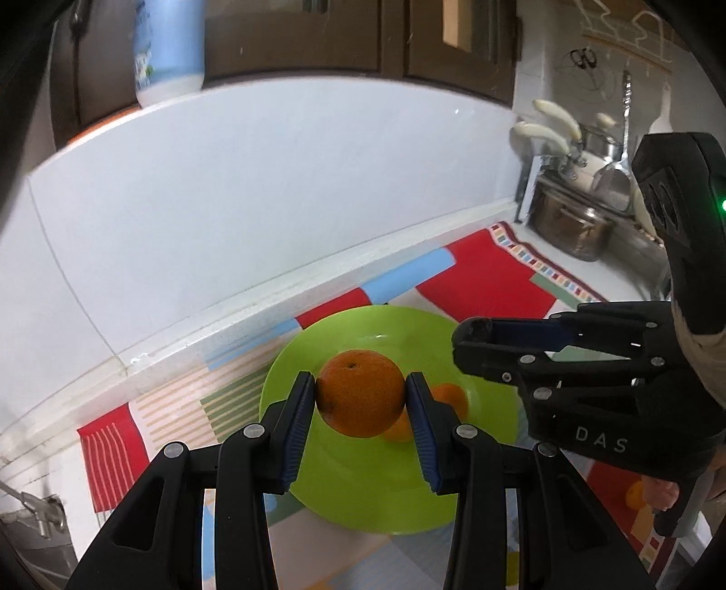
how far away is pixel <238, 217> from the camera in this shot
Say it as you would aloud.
Two hundred nine millimetres.
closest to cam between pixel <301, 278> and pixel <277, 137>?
Pixel <277, 137>.
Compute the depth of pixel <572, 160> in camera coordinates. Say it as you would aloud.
Three hundred seventy millimetres.
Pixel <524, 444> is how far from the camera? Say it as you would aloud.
One hundred ninety-six millimetres.
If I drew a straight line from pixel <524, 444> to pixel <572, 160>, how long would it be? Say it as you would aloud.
Five hundred twenty-four millimetres.
